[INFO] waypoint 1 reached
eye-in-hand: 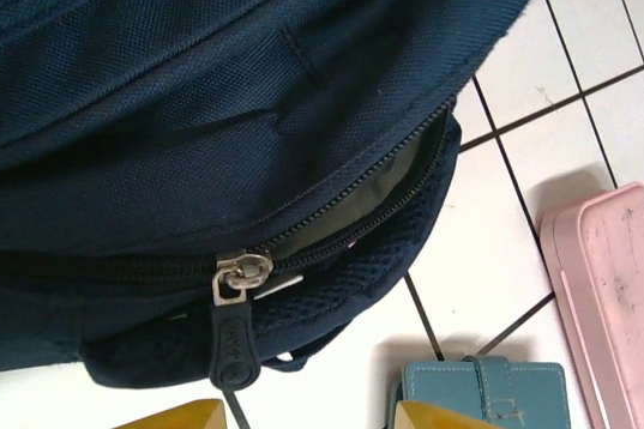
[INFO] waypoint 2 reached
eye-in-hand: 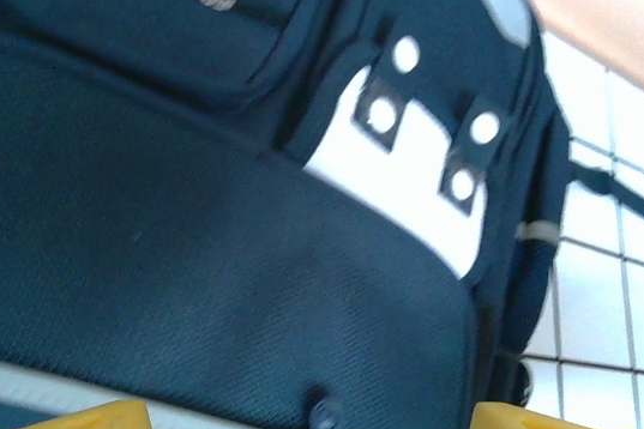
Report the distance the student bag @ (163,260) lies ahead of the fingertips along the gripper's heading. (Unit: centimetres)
approximately 6.3 cm
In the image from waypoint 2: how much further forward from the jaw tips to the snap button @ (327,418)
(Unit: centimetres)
approximately 5.4 cm
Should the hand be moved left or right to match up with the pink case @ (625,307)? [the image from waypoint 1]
right
